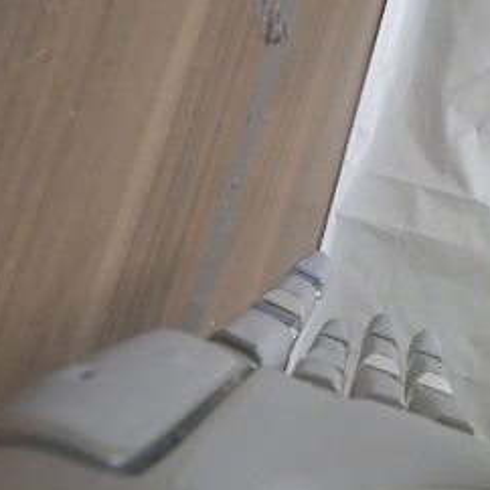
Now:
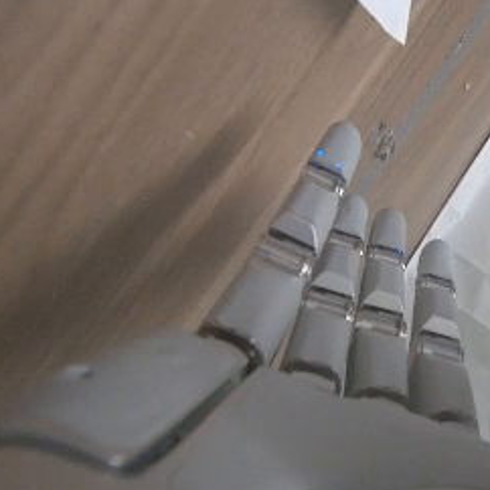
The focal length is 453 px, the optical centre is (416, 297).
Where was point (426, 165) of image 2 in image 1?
[324, 65]
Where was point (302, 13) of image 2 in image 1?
out of view
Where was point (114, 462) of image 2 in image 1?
on the gripper
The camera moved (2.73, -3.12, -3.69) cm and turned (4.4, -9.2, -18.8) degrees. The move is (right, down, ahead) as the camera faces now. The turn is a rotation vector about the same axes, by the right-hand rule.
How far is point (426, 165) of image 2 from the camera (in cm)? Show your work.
Match in image 1: (324, 65)
Lens distortion: small, but non-square pixels can throw off triangulation
Depth ≈ 37.5 cm
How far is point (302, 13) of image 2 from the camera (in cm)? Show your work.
Match in image 1: out of view, so can't triangulate
Depth ≈ 16.5 cm
